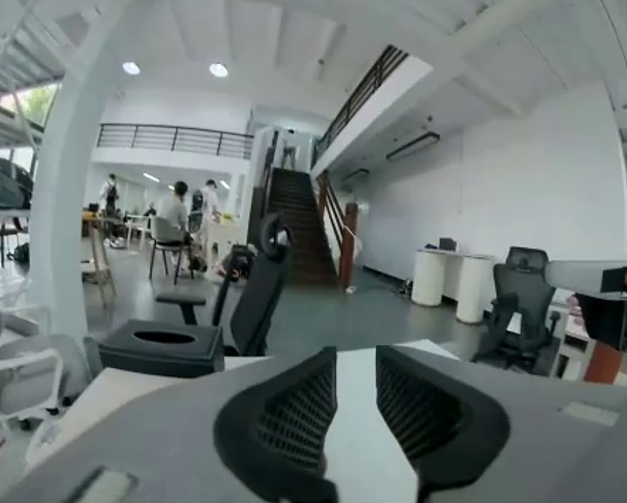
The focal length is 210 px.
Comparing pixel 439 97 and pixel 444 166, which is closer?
pixel 439 97

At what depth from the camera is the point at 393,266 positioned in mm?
4070

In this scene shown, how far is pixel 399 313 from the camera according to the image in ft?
7.52

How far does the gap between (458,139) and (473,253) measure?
1.72 metres

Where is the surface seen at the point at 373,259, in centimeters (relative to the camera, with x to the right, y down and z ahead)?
(141.9, 19.2, 490.7)

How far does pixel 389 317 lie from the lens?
216.8 centimetres

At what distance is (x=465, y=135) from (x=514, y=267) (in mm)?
2233

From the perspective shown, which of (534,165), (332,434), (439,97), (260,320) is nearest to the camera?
(332,434)

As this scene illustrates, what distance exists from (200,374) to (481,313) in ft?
8.38

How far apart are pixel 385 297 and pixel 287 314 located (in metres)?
1.49

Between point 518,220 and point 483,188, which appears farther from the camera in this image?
point 483,188

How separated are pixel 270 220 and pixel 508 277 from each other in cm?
177.2

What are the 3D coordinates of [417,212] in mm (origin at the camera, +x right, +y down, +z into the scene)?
(1824, -690, 3425)

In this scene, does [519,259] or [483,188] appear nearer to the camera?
[519,259]

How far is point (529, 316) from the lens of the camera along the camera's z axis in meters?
1.10

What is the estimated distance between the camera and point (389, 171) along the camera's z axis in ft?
14.20

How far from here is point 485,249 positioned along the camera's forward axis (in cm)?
209.3

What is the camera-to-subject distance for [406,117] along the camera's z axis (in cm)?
256.4

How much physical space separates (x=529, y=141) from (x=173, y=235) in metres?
4.28

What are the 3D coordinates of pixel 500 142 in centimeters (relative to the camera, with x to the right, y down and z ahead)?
(223.3, -134.0, 181.3)

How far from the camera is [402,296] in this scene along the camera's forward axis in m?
2.98

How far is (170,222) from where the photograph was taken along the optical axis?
2482mm

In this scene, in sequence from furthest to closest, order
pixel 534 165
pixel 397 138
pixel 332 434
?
1. pixel 397 138
2. pixel 534 165
3. pixel 332 434
